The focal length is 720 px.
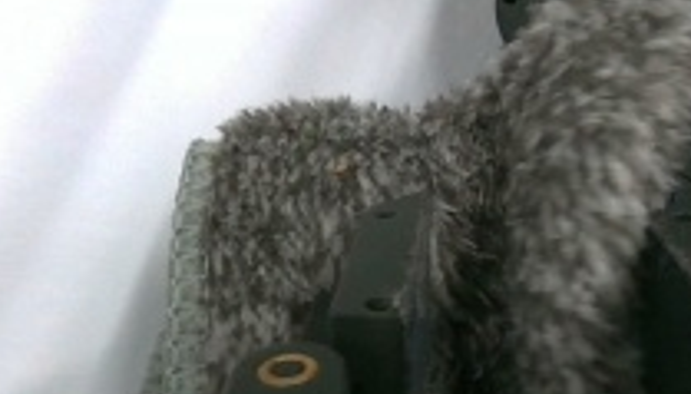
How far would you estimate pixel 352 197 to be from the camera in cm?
11.1

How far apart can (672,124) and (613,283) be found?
2.3 centimetres

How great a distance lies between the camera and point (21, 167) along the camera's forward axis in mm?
173

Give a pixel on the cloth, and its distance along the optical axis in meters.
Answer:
(573, 124), 0.093 meters

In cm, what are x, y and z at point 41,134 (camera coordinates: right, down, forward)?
(-6.8, -1.4, 17.6)

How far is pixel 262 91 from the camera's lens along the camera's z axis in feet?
0.592

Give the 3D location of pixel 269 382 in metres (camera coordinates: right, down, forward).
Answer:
(-0.007, 0.017, 0.069)

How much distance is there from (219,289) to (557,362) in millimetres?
52

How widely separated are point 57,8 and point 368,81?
0.250 ft

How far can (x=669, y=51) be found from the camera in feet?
0.303

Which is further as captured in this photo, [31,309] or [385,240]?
[31,309]

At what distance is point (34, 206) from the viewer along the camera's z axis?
170mm

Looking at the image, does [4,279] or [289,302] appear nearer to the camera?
[289,302]

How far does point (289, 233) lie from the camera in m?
0.111

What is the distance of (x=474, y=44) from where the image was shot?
186mm

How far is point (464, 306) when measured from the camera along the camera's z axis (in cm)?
9.6
